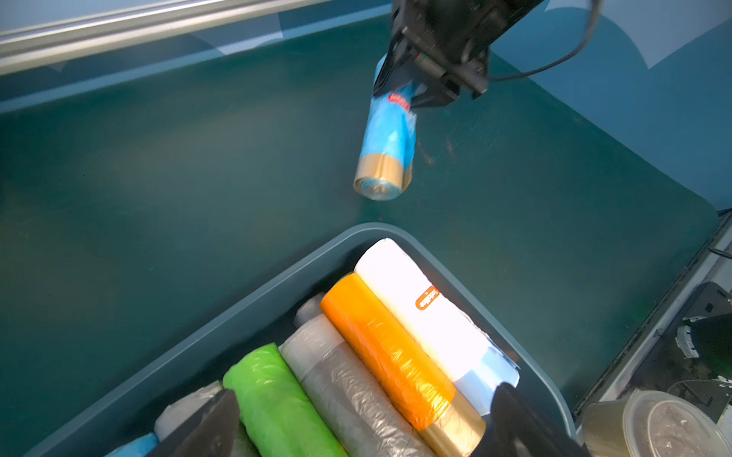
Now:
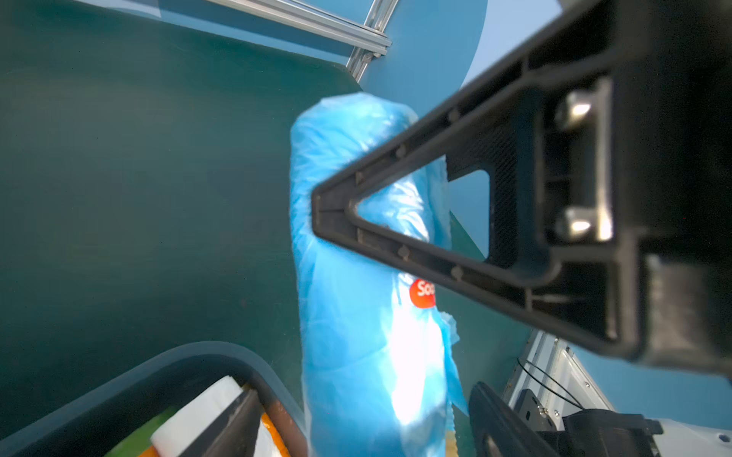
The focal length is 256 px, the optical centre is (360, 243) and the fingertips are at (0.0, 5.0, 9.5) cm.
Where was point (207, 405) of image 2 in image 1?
[382, 254]
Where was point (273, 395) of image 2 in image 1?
[420, 255]
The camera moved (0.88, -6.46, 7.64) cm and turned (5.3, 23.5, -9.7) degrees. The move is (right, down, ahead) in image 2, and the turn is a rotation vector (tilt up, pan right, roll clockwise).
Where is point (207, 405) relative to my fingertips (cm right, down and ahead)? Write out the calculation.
In image 1: (382, 254)
Lens distortion: small
With the camera's turn undone = (382, 254) rotated by (-5.3, -23.5, 9.7) degrees = (270, 274)
Parallax in y = 274 − 405 = -131 px
Pixels from centre = 274 − 243 = 31 px
Depth = (focal length × move down − pixels from centre × move ahead) ÷ parallax = (256 × (-6.46) − 31 × 7.64) ÷ (-131) = (-1653.76 − 236.84) ÷ (-131) = -1890.6 ÷ (-131) = 14.4 cm
Right of the camera ≈ -8.6 cm
Down from the camera ≈ 8.5 cm
Offset = (right, down, depth) − fingertips = (-8.6, 8.5, 14.4) − (0.0, 5.0, 9.5) = (-8.6, 3.5, 4.9) cm
Between the fingers? no
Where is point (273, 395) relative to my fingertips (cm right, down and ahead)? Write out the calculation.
In image 1: (420, 255)
Lens distortion: small, but non-square pixels can throw off triangulation
Estimated depth ≈ 16.6 cm
Right of the camera ≈ -5.6 cm
Down from the camera ≈ 9.2 cm
Offset = (right, down, depth) − fingertips = (-5.6, 9.2, 16.6) − (0.0, 5.0, 9.5) = (-5.6, 4.2, 7.1) cm
Between the fingers? no
